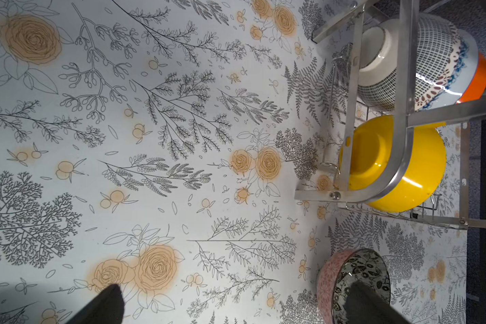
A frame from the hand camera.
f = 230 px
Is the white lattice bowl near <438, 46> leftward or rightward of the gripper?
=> right
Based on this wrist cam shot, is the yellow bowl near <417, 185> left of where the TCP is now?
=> no
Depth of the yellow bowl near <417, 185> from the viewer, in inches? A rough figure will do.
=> 9
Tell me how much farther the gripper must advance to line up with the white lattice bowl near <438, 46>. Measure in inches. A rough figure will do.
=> 8
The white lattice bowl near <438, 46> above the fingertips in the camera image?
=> yes
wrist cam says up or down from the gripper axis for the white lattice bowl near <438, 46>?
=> up
